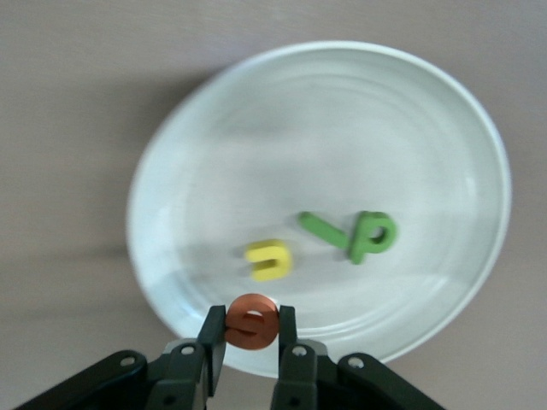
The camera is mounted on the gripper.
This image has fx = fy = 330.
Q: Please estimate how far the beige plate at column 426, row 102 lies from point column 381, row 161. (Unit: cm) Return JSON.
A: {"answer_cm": 4}
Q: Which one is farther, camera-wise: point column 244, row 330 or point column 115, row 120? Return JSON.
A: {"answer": "point column 115, row 120"}
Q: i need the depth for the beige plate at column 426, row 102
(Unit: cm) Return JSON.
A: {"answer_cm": 16}
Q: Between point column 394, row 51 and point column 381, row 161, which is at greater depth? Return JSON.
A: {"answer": "point column 381, row 161"}
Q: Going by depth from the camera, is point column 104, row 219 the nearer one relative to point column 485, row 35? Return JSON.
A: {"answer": false}
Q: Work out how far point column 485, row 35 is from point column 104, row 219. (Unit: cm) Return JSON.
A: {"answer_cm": 22}
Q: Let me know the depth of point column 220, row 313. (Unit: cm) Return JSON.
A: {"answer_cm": 15}
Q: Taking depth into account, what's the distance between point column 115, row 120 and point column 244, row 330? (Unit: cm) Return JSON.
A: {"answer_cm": 12}
